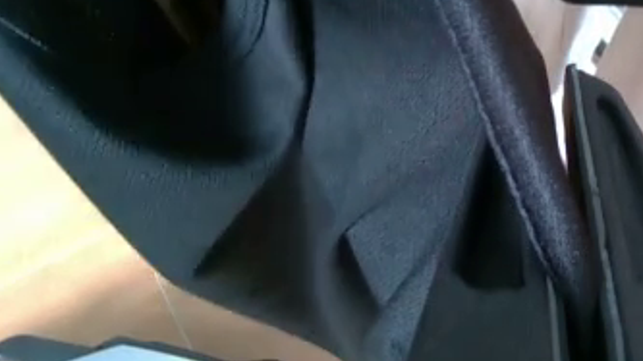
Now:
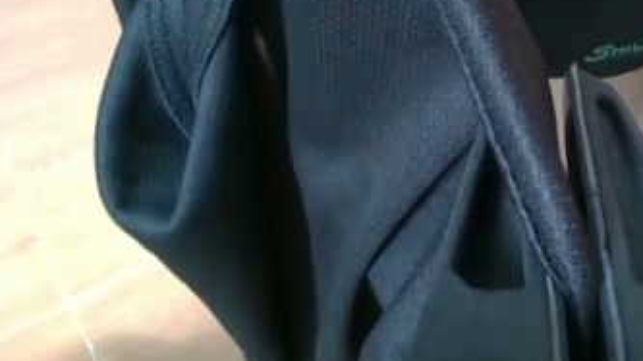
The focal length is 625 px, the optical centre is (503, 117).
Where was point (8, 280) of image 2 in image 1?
[69, 196]
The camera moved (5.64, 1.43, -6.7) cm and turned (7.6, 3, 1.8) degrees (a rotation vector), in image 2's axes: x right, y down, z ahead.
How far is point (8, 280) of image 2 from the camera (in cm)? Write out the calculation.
In image 1: (69, 196)
Lens distortion: too large to triangulate
Depth by eye ≈ 107.3 cm
